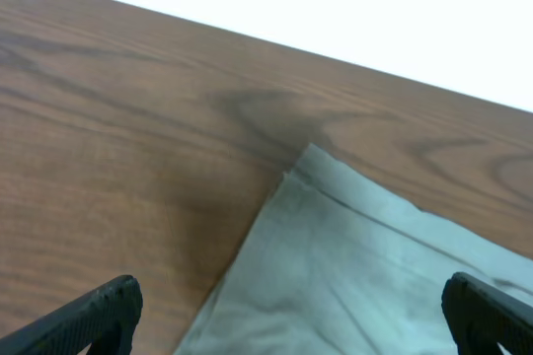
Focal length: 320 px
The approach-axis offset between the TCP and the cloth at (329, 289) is 11.7cm.
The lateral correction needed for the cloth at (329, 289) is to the right.
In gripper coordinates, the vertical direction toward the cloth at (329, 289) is down.
